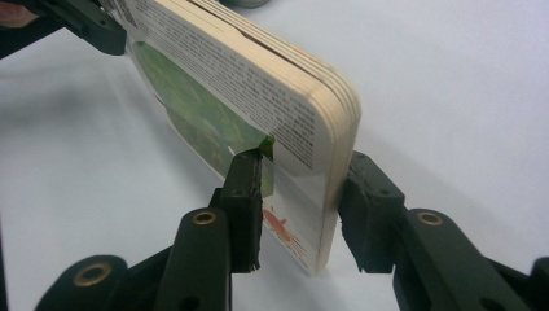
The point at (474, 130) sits 0.187 metres from the camera.
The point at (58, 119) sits 0.282 metres from the camera.
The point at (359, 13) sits 0.280 metres from the camera.
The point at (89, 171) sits 0.235 metres from the camera.
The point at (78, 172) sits 0.237 metres from the camera.
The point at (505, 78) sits 0.205 metres from the camera.
